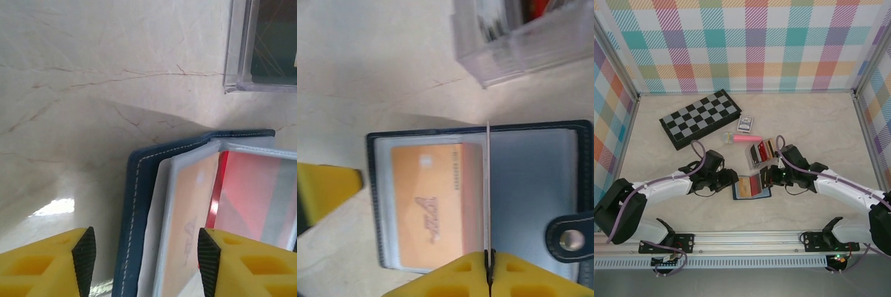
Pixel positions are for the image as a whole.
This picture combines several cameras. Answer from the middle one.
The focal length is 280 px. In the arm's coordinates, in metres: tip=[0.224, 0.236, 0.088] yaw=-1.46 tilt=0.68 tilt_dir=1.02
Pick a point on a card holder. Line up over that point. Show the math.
Card holder: pixel (533, 182)
Spot straight below the gripper: (542, 232)
Gap right in the image ~ -0.015 m
Gap up in the image ~ 0.020 m
Image right, in the arm's axes = (cos(yaw), sin(yaw)) = (cos(-1.46), sin(-1.46)) = (0.111, -0.994)
Image up, in the arm's axes = (-sin(yaw), cos(yaw)) = (0.994, 0.111)
Move = gap right * image right + gap up * image up = -0.015 * (0.111, -0.994) + 0.020 * (0.994, 0.111) = (0.018, 0.017) m
New position = tip + move = (0.224, 0.236) + (0.018, 0.017) = (0.242, 0.253) m
Distance to move = sqrt(0.018**2 + 0.017**2) = 0.025 m
Lined up to begin with (within 0.02 m)? 0.025 >= 0.02, so no
